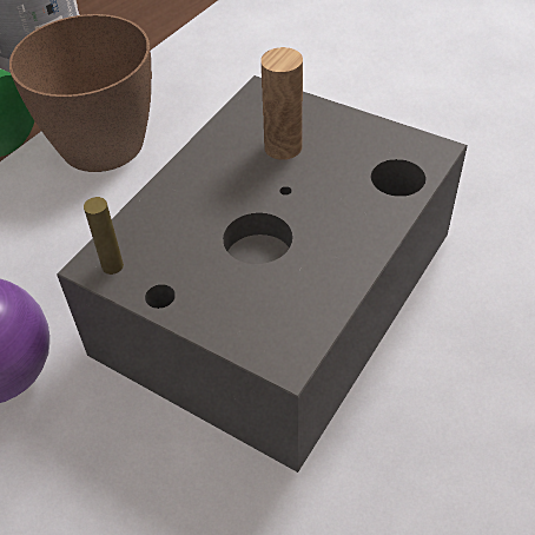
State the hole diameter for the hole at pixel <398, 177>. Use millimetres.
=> 24 mm.
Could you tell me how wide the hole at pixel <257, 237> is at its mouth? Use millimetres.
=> 29 mm.
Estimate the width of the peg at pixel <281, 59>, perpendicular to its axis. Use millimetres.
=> 18 mm.
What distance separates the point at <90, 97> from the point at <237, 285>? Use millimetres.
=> 148 mm.
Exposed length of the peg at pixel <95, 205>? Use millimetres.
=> 36 mm.
